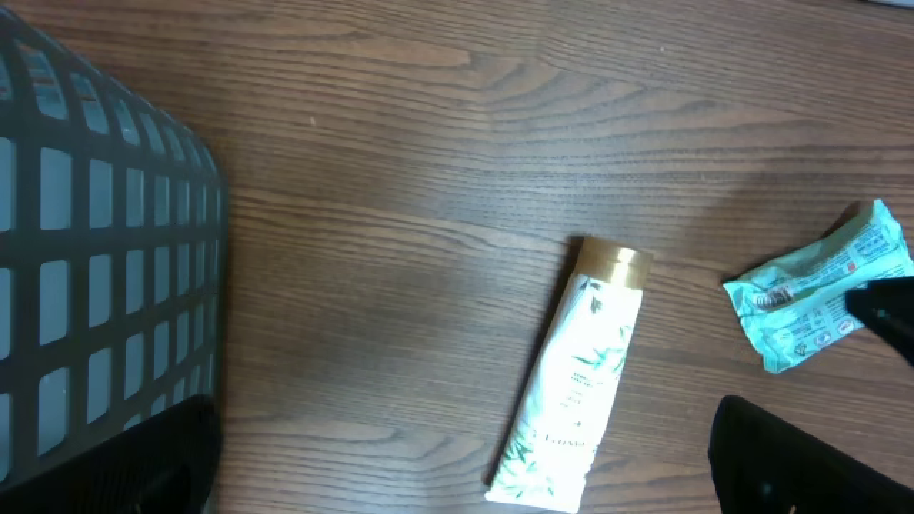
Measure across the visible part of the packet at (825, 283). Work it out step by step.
Actual size: about 6.9 cm
Edges: (805, 247), (851, 331)
Size in pixels = sqrt((851 - 805)^2 + (331 - 247)^2) = 96 px
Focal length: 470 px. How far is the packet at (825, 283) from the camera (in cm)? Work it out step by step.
Depth = focal length * actual size / size in pixels = 470 * 6.9 / 96 = 33.8 cm
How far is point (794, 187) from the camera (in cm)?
35.2
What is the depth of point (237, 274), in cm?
33.4
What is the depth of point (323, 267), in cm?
33.7
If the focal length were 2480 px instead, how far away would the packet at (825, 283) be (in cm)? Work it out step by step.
Depth = focal length * actual size / size in pixels = 2480 * 6.9 / 96 = 178.2 cm
